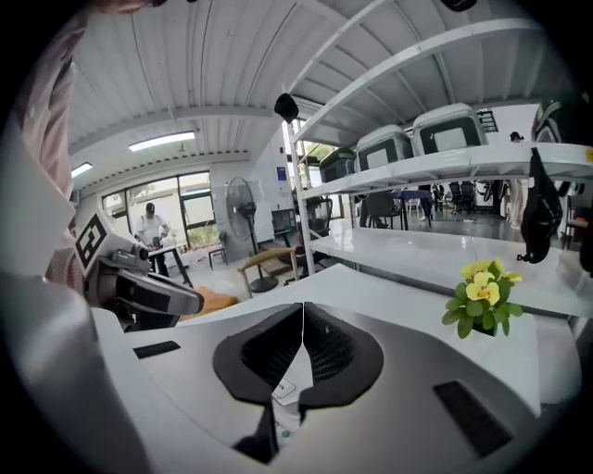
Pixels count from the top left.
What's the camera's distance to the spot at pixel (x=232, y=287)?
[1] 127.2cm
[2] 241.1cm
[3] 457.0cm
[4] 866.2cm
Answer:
1
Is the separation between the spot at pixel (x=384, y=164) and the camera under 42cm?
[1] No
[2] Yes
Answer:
1
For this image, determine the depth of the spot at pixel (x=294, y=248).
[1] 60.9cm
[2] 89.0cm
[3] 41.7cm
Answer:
2
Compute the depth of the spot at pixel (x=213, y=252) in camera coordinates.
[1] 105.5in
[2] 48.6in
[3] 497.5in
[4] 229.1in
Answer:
1
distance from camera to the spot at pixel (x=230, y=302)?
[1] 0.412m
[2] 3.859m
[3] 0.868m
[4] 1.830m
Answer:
3
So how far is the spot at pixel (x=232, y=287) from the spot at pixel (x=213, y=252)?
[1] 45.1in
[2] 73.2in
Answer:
2
